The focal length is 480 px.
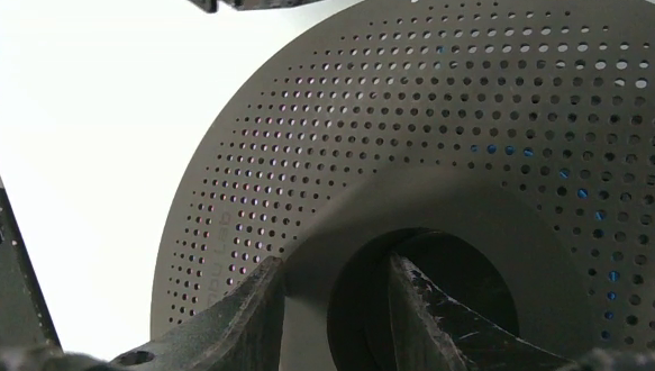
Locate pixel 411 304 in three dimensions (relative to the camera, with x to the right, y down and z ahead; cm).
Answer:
(1.8, 2.5, 10.1)

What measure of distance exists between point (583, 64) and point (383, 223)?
2.57 inches

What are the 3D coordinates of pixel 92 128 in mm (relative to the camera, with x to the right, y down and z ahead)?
(-152, -36, 317)

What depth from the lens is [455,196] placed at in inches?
4.77

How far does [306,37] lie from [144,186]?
16.5 cm

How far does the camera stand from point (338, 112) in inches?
5.90

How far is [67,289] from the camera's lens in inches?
11.95

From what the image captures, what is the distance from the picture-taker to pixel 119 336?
0.904 ft

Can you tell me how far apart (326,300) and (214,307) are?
3.7 centimetres

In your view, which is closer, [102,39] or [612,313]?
[612,313]

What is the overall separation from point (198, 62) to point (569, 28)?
0.208m

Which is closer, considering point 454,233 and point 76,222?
point 454,233

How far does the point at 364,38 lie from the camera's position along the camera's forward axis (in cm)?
15.3

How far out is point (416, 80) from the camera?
14.1cm

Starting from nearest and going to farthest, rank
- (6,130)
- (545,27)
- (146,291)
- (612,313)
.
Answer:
(612,313), (545,27), (146,291), (6,130)

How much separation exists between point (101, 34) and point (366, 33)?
244 mm

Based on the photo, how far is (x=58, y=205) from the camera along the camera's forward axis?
321mm

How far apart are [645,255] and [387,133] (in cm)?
7.2

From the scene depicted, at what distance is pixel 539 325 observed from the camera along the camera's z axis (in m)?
0.106

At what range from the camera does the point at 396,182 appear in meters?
0.130

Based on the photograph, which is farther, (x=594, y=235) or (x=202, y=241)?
(x=202, y=241)

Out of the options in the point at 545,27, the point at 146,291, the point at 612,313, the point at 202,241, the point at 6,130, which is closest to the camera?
the point at 612,313

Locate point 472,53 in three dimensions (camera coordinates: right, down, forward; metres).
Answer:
(0.040, -0.037, 0.135)
